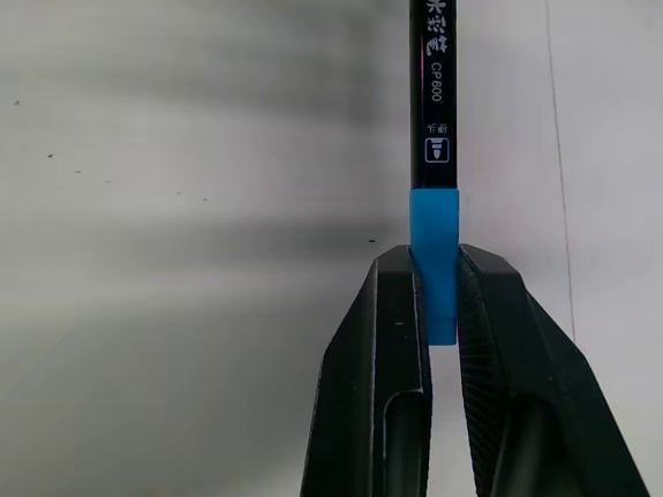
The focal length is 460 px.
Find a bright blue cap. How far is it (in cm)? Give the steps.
Location: (435, 235)
Opposite edges: (435, 188), (435, 345)
Apparent span = 345 − 188 = 157 px
Real span ≈ 3.3 cm
Distance = focal length × real span / apparent span = 460 × 3.3 / 157 = 9.7 cm
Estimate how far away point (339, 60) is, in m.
0.165
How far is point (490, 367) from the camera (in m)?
0.066
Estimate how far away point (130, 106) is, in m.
0.129
